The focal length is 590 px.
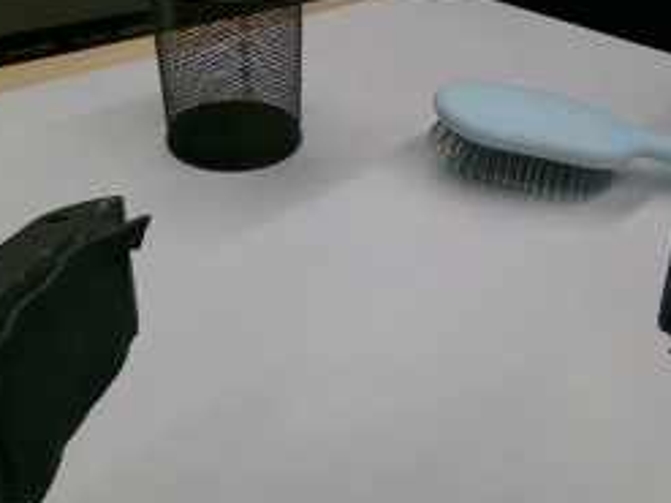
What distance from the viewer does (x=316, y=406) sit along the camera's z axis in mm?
218

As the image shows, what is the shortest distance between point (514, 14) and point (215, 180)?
1.434 ft

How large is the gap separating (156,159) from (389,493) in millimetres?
238

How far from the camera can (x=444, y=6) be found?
622 millimetres

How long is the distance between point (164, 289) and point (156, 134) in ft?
0.476

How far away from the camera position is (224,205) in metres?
0.314

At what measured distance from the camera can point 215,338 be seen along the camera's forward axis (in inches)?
9.52

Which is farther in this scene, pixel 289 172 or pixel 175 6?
pixel 289 172

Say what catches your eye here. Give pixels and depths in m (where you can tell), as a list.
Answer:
- light blue hairbrush (547, 126): 0.319 m
- black mesh cup (226, 61)

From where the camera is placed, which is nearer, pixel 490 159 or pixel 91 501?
pixel 91 501

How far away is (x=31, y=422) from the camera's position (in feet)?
0.231

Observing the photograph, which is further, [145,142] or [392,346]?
[145,142]

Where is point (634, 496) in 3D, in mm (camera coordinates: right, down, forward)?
(99, 81, 194)

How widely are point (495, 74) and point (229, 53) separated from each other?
263mm

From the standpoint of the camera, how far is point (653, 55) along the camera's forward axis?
53.9 centimetres

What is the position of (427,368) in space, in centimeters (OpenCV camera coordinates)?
(3.7, 4.6, 23.4)

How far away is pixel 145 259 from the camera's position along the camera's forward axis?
0.278 metres

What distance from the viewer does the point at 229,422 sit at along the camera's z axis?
0.694 feet
